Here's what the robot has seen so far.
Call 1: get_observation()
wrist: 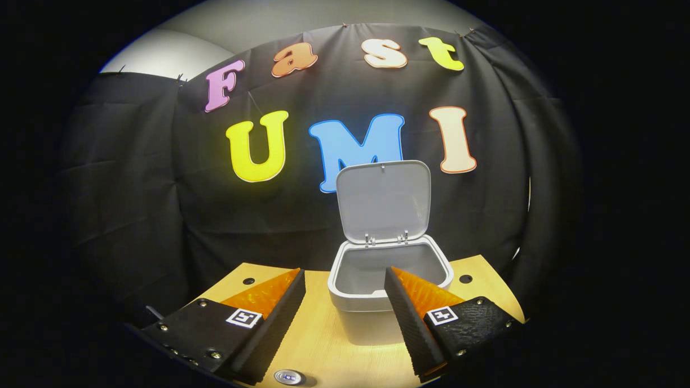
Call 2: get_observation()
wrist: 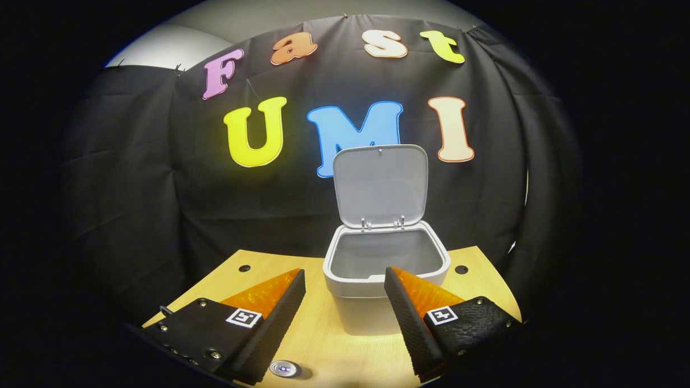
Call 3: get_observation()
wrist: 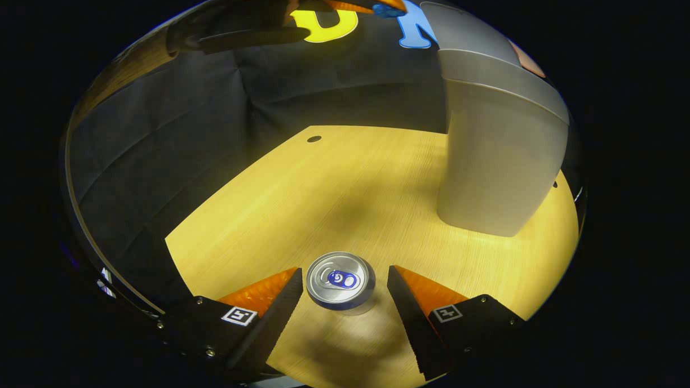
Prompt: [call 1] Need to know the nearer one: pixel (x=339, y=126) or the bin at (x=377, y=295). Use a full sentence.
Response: Of pixel (x=339, y=126) and the bin at (x=377, y=295), the shallower in depth is the bin at (x=377, y=295).

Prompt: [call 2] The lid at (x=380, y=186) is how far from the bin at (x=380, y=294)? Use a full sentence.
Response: A string stretched from the bin at (x=380, y=294) to the lid at (x=380, y=186) would measure 0.228m.

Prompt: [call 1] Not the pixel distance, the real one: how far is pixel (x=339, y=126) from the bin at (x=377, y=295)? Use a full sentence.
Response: The bin at (x=377, y=295) lies at a distance from pixel (x=339, y=126) of about 0.561m.

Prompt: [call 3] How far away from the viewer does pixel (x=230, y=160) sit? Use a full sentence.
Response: Pixel (x=230, y=160) is at a depth of 0.742m.

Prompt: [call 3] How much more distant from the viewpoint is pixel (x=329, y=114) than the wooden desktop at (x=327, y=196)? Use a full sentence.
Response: Relative to the camera, pixel (x=329, y=114) is deeper than the wooden desktop at (x=327, y=196) by 0.282m.

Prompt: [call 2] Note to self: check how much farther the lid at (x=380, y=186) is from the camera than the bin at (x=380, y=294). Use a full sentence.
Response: The depth gap between the bin at (x=380, y=294) and the farther lid at (x=380, y=186) is 0.141m.

